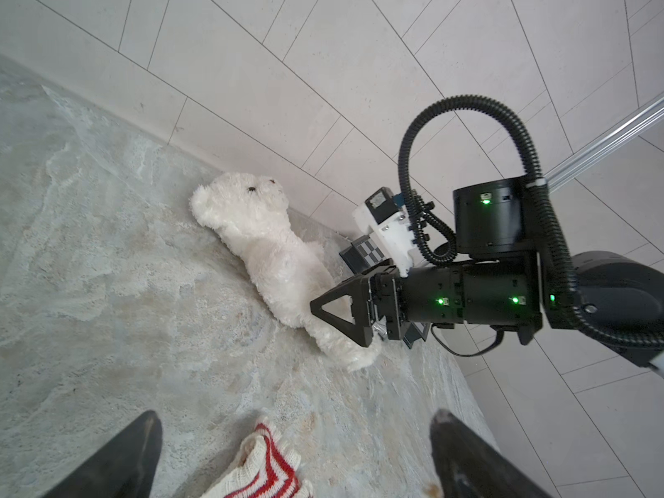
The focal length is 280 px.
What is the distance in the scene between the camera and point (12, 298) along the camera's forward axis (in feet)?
0.616

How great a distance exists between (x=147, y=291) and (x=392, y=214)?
27.3 cm

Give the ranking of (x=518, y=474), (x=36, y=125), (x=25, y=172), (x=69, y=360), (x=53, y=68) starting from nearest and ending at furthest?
(x=518, y=474) < (x=69, y=360) < (x=25, y=172) < (x=36, y=125) < (x=53, y=68)

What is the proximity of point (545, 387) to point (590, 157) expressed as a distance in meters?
0.512

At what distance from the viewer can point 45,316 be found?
197mm

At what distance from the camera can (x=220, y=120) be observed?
465 millimetres

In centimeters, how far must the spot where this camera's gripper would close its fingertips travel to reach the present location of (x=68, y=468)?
20.1

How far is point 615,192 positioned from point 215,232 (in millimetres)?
868

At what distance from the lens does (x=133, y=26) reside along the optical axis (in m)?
0.351

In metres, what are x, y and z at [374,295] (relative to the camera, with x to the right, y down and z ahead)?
(0.042, 0.046, 0.293)

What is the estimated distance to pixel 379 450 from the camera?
384 mm

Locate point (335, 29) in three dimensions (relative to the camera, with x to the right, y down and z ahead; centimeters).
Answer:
(0.0, -30.3, 43.4)

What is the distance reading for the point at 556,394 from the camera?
26.54 inches

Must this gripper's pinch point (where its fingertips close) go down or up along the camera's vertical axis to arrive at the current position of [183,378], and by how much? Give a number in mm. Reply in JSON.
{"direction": "down", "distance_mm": 63}

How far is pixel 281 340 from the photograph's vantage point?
366 millimetres

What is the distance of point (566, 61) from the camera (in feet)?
1.914

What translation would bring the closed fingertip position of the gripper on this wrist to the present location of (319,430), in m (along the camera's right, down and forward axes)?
(-0.002, 0.152, 0.239)

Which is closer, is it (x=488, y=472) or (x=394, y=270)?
(x=488, y=472)

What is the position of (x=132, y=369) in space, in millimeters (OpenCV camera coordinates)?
(-178, 101, 221)

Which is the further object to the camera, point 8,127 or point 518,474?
point 8,127

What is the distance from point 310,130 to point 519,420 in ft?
2.528

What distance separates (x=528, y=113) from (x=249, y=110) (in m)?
0.567

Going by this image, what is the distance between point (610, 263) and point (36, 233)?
1.558 ft

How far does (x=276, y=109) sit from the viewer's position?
486mm

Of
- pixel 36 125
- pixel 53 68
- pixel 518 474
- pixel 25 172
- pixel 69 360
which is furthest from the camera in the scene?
pixel 53 68

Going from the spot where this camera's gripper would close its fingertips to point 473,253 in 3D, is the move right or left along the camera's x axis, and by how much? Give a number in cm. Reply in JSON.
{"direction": "right", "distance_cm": 13.9}

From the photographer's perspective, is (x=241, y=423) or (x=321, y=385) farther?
(x=321, y=385)
